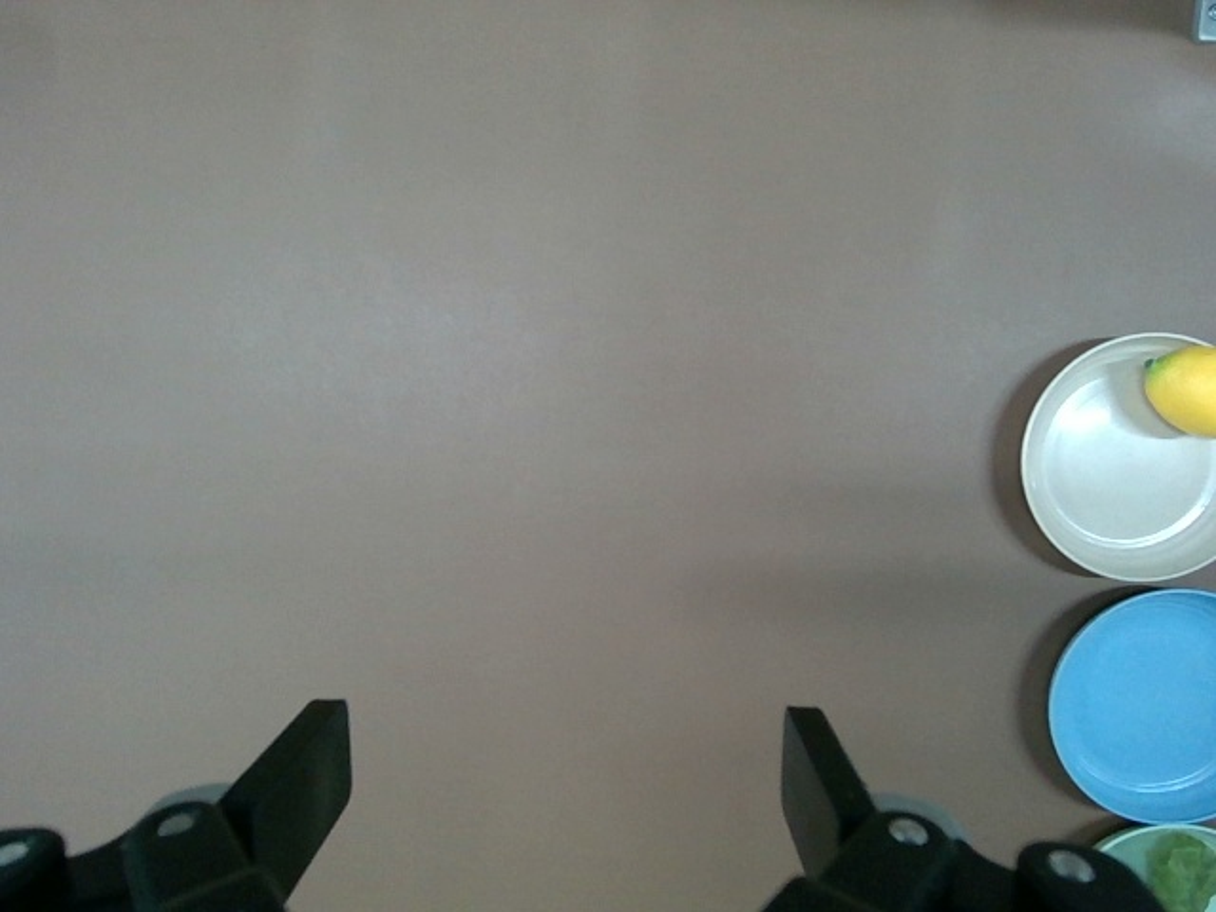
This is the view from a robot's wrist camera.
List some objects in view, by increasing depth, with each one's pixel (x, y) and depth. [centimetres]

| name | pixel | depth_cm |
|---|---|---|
| white plate | [1123, 494] | 59.6 |
| blue plate | [1133, 705] | 61.2 |

